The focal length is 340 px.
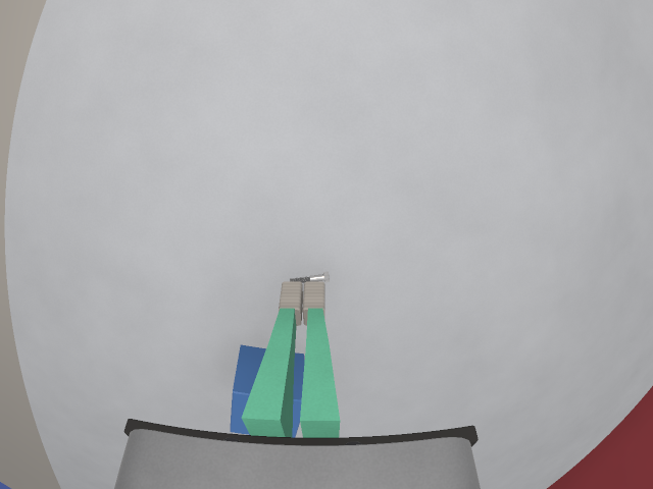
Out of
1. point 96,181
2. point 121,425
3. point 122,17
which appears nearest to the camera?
point 122,17

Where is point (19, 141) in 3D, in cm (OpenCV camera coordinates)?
(-14.5, -4.9, 10.9)

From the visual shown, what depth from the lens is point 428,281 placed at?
0.157 m

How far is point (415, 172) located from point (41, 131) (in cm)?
16.9

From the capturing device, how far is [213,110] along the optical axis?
0.386 ft

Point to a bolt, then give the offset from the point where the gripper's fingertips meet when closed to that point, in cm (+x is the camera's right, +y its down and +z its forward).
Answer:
[312, 278], offset (0.4, -0.5, -0.2)

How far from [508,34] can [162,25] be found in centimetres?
14.2

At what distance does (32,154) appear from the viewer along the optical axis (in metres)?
0.113

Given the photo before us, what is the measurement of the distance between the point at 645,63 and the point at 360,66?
7.01 inches

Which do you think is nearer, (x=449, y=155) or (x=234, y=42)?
(x=234, y=42)

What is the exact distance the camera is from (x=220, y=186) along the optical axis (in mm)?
130

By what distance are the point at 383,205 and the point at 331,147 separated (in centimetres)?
3.3

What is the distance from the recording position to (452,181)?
13.8 cm

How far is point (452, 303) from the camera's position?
0.538ft

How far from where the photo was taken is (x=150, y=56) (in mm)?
106

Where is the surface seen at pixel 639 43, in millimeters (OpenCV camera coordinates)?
(179, -116, 110)

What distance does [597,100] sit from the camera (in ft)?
0.408

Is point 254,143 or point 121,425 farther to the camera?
point 121,425
